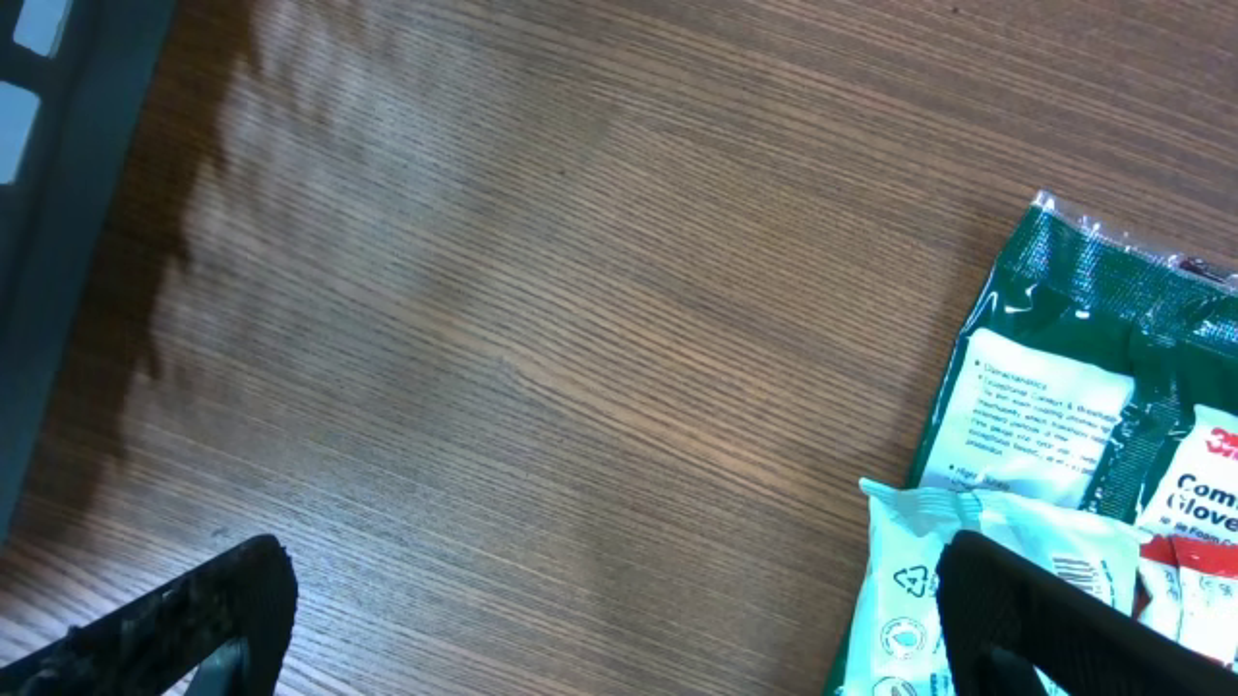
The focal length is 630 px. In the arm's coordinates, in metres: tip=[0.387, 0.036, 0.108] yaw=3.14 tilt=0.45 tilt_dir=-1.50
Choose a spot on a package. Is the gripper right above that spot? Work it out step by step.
Package: at (1080, 544)
Spot straight below the gripper: (630, 447)
Error right in the picture ≈ 0.134 m
Error up in the picture ≈ -0.024 m
Picture right, in the arm's axes = (cos(yaw), sin(yaw)) = (cos(3.14), sin(3.14)) = (-1.000, 0.002)
Picture up, in the arm's axes = (-sin(yaw), cos(yaw)) = (-0.002, -1.000)
Move = error right × picture right + error up × picture up = 0.134 × (-1.000, 0.002) + (-0.024) × (-0.002, -1.000) = (-0.134, 0.024) m
Goal = tip + move = (0.387, 0.036) + (-0.134, 0.024) = (0.253, 0.060) m
Distance to move = √((-0.134)² + 0.024²) = 0.136 m
Lined up (within 0.02 m)? 0.136 ≥ 0.02, so no
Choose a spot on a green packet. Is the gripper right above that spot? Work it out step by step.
Green packet: at (1086, 389)
Spot straight below the gripper: (630, 447)
Error right in the picture ≈ 0.146 m
Error up in the picture ≈ 0.022 m
Picture right, in the arm's axes = (cos(yaw), sin(yaw)) = (cos(3.14), sin(3.14)) = (-1.000, 0.002)
Picture up, in the arm's axes = (-sin(yaw), cos(yaw)) = (-0.002, -1.000)
Move = error right × picture right + error up × picture up = 0.146 × (-1.000, 0.002) + 0.022 × (-0.002, -1.000) = (-0.146, -0.022) m
Goal = tip + move = (0.387, 0.036) + (-0.146, -0.022) = (0.241, 0.014) m
Distance to move = √((-0.146)² + (-0.022)²) = 0.148 m
Lined up (within 0.02 m)? 0.148 ≥ 0.02, so no
